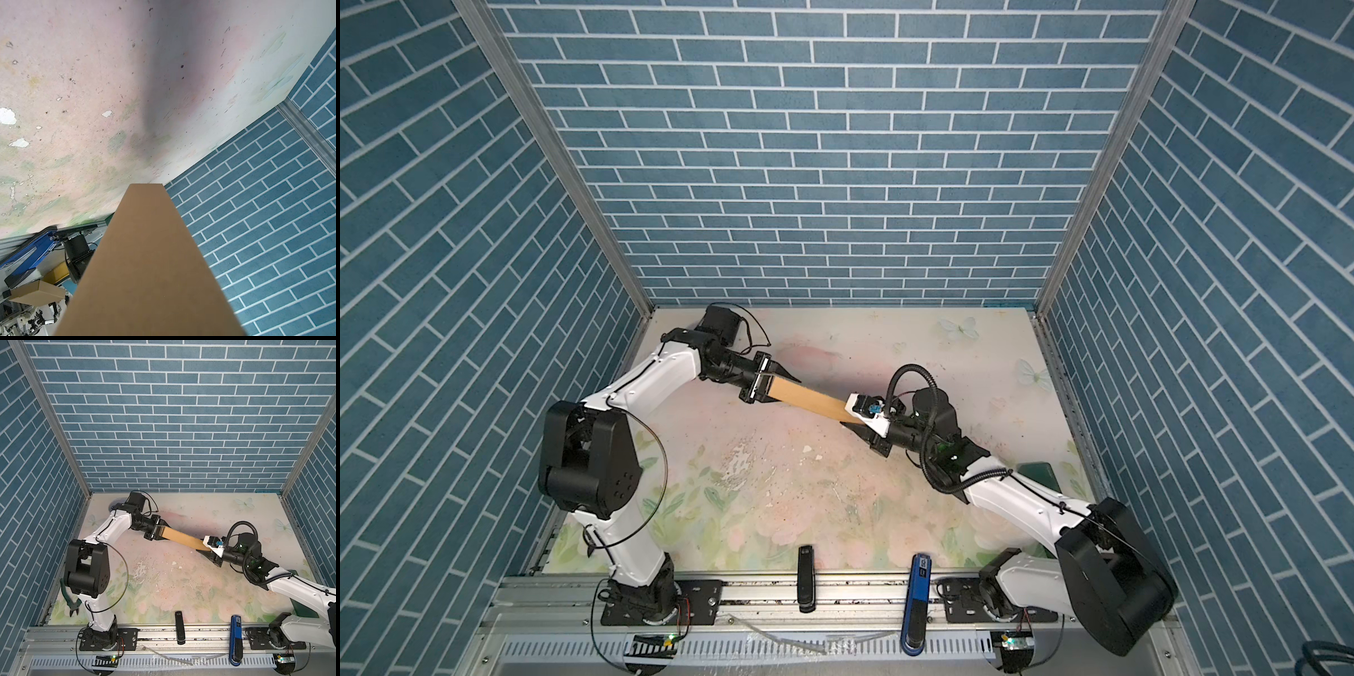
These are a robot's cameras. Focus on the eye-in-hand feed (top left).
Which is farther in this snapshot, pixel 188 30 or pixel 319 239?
pixel 319 239

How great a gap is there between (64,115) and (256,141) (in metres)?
0.722

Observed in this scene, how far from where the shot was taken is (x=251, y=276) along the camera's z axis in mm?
695

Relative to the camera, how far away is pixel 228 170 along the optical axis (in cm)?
76.6

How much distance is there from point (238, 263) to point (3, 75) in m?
0.797

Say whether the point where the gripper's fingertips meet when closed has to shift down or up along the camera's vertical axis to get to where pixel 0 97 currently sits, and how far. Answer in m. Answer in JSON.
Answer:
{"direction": "up", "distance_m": 0.108}

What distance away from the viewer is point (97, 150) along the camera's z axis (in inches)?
10.45

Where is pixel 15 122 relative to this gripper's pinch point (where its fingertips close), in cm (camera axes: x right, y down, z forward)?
(-12.2, -9.6, 6.5)

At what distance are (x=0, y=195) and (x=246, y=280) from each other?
2.535 feet

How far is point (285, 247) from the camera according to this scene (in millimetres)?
688

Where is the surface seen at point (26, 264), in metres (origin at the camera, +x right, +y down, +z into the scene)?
(-0.314, 0.199, 0.367)

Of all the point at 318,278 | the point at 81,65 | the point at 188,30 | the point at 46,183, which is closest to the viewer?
the point at 81,65

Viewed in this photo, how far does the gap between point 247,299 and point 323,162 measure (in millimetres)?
509

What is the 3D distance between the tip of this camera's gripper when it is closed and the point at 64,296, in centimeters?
97.3

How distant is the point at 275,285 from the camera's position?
676mm

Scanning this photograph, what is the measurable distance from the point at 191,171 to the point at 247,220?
0.877 ft

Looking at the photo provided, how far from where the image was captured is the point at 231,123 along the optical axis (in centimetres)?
56.7

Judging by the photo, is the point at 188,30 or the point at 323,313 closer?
the point at 188,30

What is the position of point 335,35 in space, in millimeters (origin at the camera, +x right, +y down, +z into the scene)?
(351, -261, 479)

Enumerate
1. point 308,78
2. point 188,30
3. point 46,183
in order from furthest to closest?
point 308,78 → point 46,183 → point 188,30

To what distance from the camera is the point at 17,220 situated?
0.284 meters

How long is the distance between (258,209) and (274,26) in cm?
56.9

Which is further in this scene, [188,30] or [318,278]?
[318,278]

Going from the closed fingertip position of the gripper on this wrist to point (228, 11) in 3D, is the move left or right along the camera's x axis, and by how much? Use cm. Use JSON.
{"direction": "right", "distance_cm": 7.1}

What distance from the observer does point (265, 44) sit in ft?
1.038

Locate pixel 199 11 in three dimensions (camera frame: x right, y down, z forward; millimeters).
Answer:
(27, -133, 189)

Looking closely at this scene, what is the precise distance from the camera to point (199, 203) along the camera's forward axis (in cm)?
77.2
